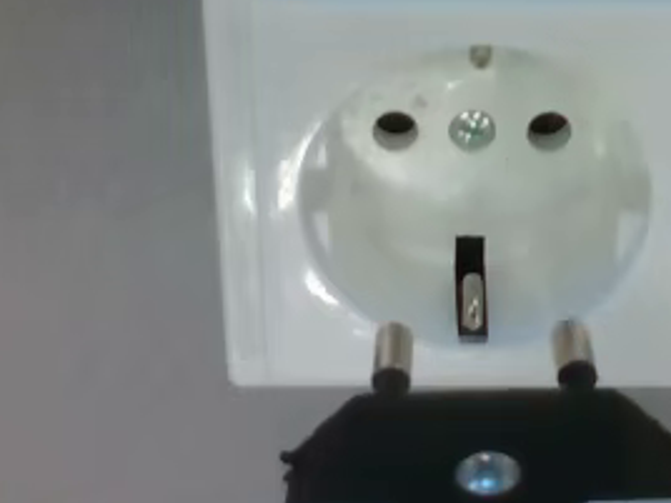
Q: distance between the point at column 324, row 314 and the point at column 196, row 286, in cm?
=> 6.3 centimetres
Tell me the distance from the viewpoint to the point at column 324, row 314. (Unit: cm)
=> 18.0 centimetres
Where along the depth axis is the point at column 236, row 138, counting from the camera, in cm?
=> 16.9 centimetres
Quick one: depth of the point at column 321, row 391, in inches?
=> 9.8 inches
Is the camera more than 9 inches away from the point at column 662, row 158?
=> no
